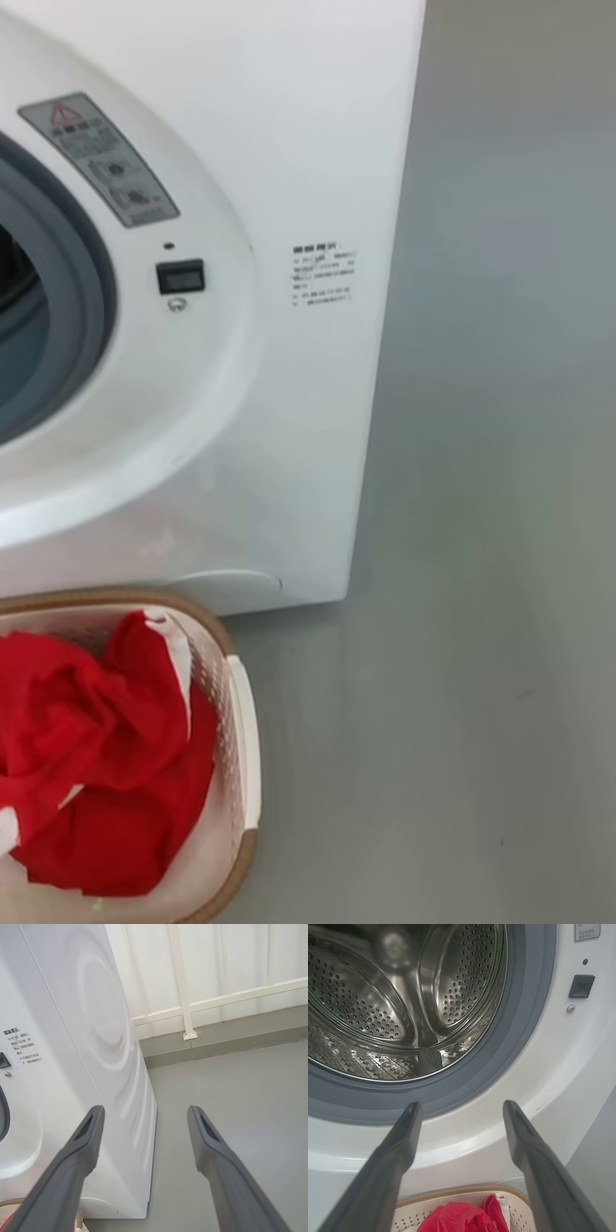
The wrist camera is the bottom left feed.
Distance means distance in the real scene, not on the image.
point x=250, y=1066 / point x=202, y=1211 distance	731 mm
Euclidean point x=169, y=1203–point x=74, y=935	650 mm
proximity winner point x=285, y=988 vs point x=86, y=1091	point x=86, y=1091
